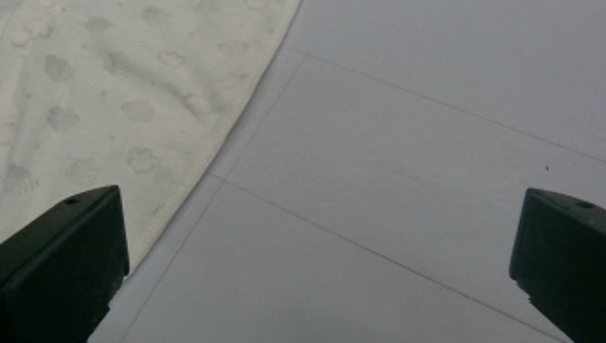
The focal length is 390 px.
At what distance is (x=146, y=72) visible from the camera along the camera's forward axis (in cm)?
21.9

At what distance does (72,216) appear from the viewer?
0.239ft

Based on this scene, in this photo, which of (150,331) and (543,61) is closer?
(150,331)

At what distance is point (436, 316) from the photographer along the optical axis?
165mm

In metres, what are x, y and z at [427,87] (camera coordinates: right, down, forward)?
(0.068, -0.046, 0.219)

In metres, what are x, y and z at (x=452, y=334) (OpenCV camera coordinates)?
(0.061, 0.067, 0.162)

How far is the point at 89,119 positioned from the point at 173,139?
5.0 cm

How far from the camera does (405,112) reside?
0.212 meters

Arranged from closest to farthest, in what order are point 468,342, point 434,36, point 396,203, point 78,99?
point 468,342 < point 396,203 < point 78,99 < point 434,36

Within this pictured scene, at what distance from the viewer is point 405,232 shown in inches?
7.15

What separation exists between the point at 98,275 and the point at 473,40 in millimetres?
233

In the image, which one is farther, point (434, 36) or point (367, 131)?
point (434, 36)

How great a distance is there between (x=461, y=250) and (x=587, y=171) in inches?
3.05

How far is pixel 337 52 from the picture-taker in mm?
231

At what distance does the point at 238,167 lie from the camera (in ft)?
0.644

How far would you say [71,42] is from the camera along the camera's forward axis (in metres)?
0.226

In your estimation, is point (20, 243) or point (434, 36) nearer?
point (20, 243)

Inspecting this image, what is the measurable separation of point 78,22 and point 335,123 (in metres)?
0.171

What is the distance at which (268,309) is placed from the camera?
0.544 ft

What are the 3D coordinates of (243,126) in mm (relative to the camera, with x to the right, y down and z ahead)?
(-32, -24, 207)

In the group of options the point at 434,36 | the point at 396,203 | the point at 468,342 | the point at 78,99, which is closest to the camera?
the point at 468,342

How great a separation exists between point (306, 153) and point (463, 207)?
0.079m

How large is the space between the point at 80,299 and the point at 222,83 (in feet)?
0.533
